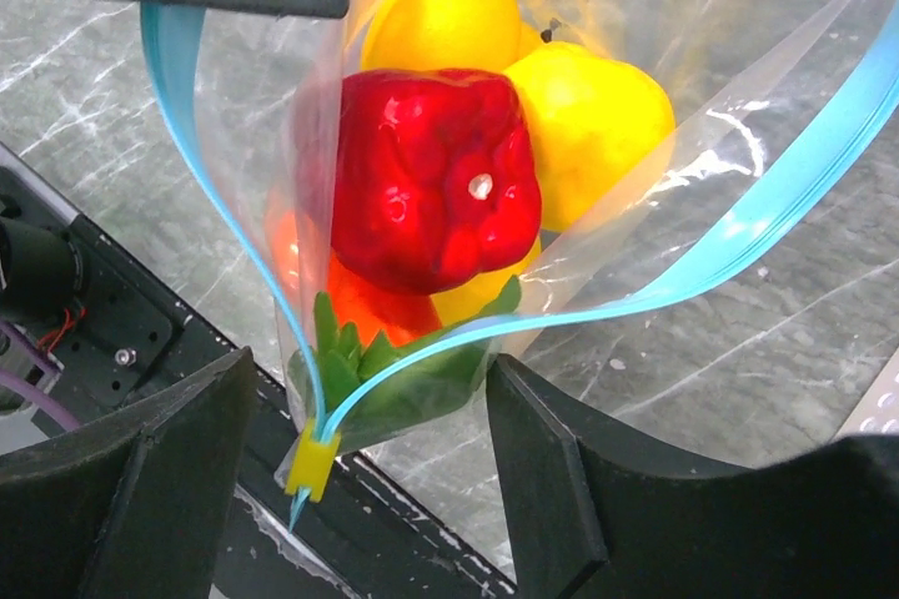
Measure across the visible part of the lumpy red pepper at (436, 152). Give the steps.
True size ~ 6.4 cm
Endpoints: (436, 71), (436, 292)
Apparent size = 292 - 71 = 221 px
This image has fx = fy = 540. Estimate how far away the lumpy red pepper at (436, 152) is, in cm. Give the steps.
Depth = focal length * true size / apparent size = 540 * 6.4 / 221 = 15.6 cm
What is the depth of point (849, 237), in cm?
29.4
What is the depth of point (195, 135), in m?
0.11
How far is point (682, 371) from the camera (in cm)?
30.1
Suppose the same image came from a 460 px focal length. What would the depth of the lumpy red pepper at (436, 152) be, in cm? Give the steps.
Depth = focal length * true size / apparent size = 460 * 6.4 / 221 = 13.3 cm
